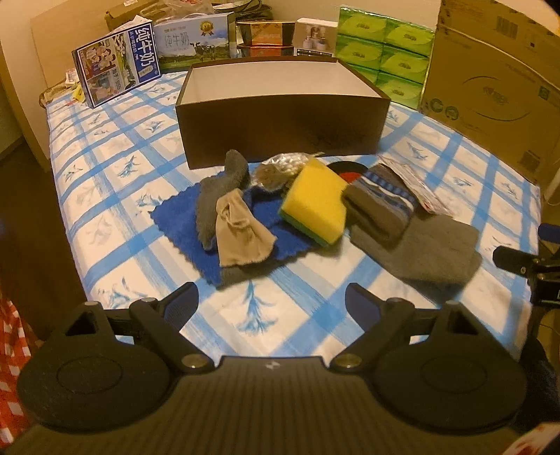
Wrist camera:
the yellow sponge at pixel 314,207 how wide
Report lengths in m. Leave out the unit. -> 0.074
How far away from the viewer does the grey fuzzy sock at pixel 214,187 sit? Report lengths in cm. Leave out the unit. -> 36.7
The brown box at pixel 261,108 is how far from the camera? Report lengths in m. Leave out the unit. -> 0.354
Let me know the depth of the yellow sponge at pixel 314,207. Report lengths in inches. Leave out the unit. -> 10.9
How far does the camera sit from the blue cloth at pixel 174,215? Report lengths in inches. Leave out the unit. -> 13.6
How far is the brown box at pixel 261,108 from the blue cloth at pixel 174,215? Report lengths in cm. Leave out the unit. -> 19.8
